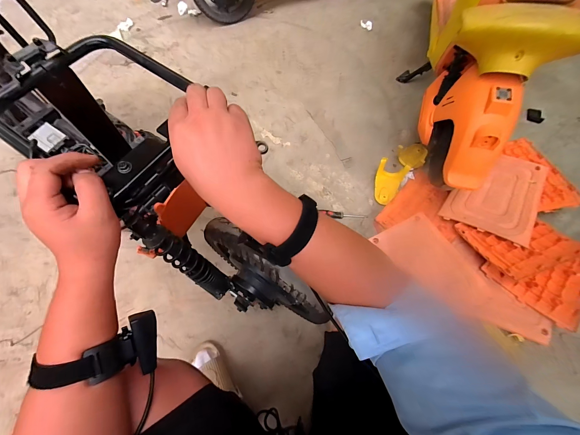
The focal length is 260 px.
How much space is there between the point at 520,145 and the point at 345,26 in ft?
4.020

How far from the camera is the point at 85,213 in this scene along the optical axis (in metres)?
0.260

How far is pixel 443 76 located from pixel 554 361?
1.066 meters

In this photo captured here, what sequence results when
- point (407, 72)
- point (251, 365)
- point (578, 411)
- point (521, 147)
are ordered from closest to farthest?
1. point (251, 365)
2. point (578, 411)
3. point (521, 147)
4. point (407, 72)

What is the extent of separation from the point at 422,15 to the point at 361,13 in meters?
0.370

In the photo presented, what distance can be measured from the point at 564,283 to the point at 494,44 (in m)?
0.975

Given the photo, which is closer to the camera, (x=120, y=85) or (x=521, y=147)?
(x=521, y=147)

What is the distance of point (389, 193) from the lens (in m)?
1.091

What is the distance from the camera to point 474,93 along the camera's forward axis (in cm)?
73.6

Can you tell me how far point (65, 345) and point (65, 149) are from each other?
70.6 cm

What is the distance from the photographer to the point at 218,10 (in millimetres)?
1564

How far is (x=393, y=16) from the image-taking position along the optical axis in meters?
1.635

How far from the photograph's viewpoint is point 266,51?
1.519m

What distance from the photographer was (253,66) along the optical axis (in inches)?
57.70

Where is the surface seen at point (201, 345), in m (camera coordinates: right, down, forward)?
(-0.276, 0.400, 0.804)

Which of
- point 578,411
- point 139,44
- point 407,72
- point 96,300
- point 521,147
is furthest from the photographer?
point 139,44

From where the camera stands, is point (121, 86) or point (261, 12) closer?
point (121, 86)

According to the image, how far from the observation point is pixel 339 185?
109.5 cm

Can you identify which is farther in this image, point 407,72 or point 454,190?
point 407,72

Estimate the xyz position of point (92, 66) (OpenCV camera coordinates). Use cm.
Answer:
(-111.0, -84.8, 144.6)

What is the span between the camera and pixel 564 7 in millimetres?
577

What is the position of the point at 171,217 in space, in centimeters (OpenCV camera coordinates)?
(-28.8, 0.0, 62.6)

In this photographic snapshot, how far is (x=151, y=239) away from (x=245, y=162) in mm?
251
